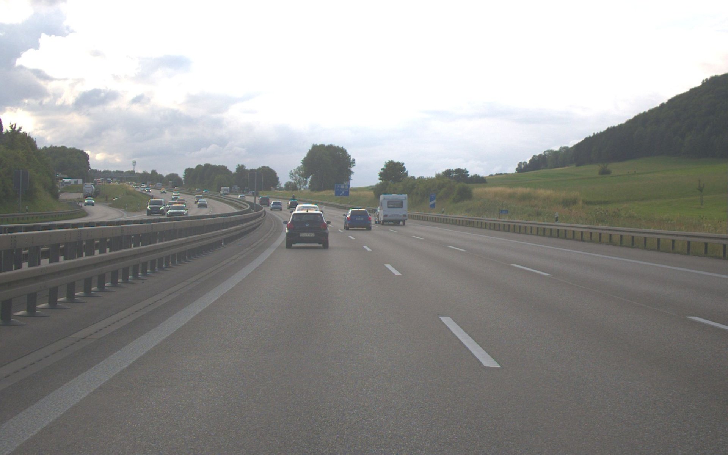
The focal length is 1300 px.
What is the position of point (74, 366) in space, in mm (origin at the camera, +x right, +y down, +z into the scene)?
(-2879, 1433, 13025)

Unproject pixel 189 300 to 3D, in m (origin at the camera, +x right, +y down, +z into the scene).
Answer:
(-3.00, 1.34, 22.70)

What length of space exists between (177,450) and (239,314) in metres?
11.2

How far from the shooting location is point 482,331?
56.5ft

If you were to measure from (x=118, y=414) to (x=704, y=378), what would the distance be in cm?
569

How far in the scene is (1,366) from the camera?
505 inches

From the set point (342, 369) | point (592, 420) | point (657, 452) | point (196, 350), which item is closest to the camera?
point (657, 452)

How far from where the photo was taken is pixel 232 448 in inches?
341

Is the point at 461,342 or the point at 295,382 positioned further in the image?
the point at 461,342

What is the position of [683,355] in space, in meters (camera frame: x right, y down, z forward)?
(3.56, 1.46, 14.40)

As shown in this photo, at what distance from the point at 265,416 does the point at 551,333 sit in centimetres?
783

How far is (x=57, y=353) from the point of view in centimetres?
1420

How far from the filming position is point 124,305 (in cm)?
2076

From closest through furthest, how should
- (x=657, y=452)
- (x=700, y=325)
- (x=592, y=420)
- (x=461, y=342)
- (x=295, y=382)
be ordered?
(x=657, y=452) < (x=592, y=420) < (x=295, y=382) < (x=461, y=342) < (x=700, y=325)

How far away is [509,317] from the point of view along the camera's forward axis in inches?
769

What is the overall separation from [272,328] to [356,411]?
7285 millimetres

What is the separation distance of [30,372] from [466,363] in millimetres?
4410

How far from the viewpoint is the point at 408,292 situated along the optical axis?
83.6ft

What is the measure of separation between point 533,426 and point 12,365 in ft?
19.0

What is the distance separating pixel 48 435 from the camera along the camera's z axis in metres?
9.00

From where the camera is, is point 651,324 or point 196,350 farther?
point 651,324

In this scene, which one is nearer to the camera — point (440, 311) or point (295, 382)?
point (295, 382)

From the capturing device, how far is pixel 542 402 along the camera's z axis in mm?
10808
